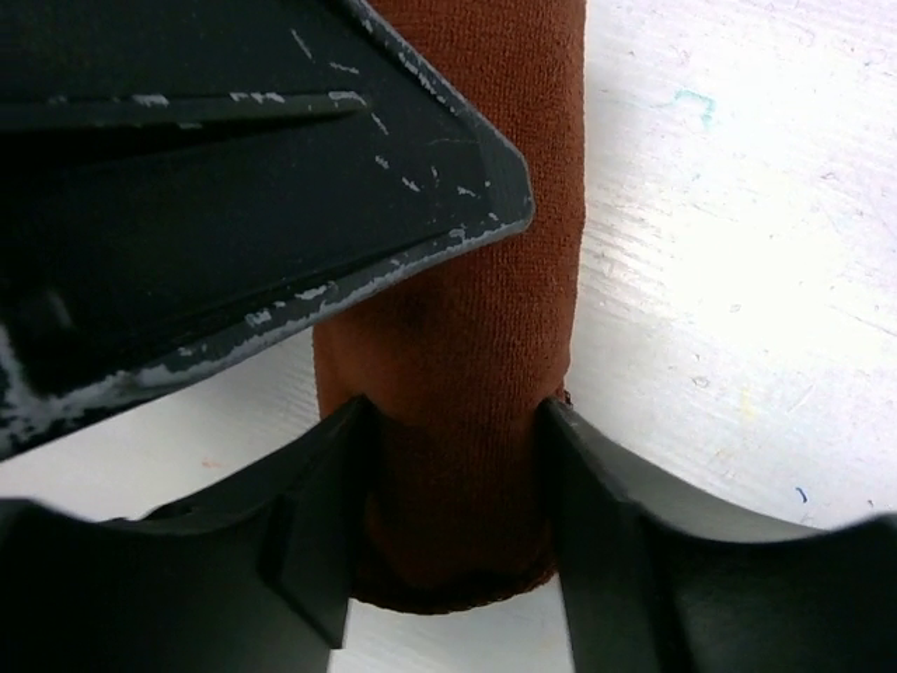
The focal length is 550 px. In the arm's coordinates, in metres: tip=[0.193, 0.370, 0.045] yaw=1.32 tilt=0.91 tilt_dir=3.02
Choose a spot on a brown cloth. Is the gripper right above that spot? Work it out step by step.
Brown cloth: pixel (459, 349)
Where the gripper would land: (454, 411)
Offset right in the image ≈ 0.005 m
Offset up in the image ≈ 0.017 m
Image right, in the arm's axes = (cos(yaw), sin(yaw)) = (cos(1.32), sin(1.32)) = (0.248, 0.969)
Image up, in the arm's axes = (-sin(yaw), cos(yaw)) = (-0.969, 0.248)
Move = offset right * image right + offset up * image up = 0.005 * (0.248, 0.969) + 0.017 * (-0.969, 0.248) = (-0.015, 0.009) m
Goal = tip + move = (0.193, 0.370) + (-0.015, 0.009) = (0.178, 0.379) m
Distance to move = sqrt((-0.015)^2 + 0.009^2) = 0.017 m
Lined up (within 0.02 m)? 0.017 < 0.02, so yes
